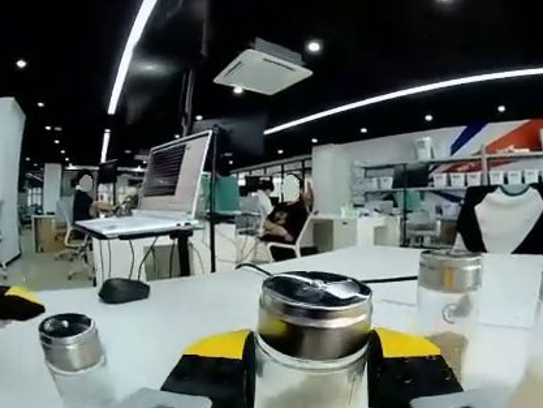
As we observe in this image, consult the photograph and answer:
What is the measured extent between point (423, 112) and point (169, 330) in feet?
18.589

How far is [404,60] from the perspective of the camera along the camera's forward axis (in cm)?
308.7

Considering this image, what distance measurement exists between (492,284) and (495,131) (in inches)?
195.78

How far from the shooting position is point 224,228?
2234mm

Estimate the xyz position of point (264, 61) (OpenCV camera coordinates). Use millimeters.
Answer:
(-117, -1579, 2788)

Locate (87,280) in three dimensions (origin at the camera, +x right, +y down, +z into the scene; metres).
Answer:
(-2.298, 0.906, 2.741)

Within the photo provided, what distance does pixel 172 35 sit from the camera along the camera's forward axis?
0.638 meters

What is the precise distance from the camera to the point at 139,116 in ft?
2.849

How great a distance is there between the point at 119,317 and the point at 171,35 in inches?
27.97

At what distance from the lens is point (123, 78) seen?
290.9cm

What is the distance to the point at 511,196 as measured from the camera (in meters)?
0.741

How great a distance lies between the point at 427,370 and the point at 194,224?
645 mm

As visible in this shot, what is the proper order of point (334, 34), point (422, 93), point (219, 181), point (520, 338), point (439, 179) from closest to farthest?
1. point (520, 338)
2. point (219, 181)
3. point (334, 34)
4. point (422, 93)
5. point (439, 179)

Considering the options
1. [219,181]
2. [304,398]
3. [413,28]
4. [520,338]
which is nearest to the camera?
[304,398]

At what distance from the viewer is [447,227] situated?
3.722 metres

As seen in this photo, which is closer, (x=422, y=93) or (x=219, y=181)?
(x=219, y=181)

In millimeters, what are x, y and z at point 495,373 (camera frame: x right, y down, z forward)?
(198, 159, 152)

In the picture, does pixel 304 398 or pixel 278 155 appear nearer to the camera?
pixel 304 398

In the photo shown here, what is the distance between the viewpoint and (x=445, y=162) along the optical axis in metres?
4.303

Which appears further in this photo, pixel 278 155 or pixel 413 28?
pixel 278 155

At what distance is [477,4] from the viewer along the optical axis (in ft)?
5.317

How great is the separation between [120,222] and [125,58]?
9.044ft

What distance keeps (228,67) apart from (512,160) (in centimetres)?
457.5
